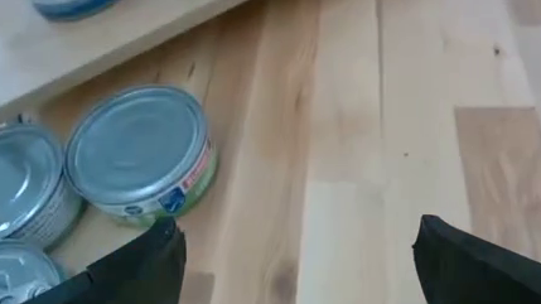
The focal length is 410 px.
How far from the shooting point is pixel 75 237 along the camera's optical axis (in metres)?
0.239

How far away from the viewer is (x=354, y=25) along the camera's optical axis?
0.313m

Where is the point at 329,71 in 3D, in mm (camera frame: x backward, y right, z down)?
(-289, 41, -56)

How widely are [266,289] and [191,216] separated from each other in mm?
63

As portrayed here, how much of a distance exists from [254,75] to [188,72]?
0.171 ft

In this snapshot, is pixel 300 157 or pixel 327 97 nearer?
pixel 300 157

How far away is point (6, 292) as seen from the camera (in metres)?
0.187

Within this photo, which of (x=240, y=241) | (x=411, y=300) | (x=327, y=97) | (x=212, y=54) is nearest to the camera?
(x=411, y=300)

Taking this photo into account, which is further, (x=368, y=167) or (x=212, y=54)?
(x=212, y=54)

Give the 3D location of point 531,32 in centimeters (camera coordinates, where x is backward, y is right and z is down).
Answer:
(-28.2, 17.7, -8.1)

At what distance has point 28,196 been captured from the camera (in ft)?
0.728

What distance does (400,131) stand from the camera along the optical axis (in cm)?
24.9

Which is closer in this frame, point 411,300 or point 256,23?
point 411,300

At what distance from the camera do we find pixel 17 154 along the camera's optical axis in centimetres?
24.3

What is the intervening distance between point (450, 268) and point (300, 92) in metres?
0.205

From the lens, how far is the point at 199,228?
22.9cm

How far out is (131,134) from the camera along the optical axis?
239mm

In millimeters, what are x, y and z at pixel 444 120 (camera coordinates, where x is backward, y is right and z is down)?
(-249, 105, -19)

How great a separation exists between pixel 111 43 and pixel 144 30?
0.077ft

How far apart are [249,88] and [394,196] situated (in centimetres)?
12.6

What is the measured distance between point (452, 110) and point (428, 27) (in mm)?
80

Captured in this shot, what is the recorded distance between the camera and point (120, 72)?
32.3cm

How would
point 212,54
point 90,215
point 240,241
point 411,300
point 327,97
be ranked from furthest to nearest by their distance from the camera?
point 212,54 → point 327,97 → point 90,215 → point 240,241 → point 411,300
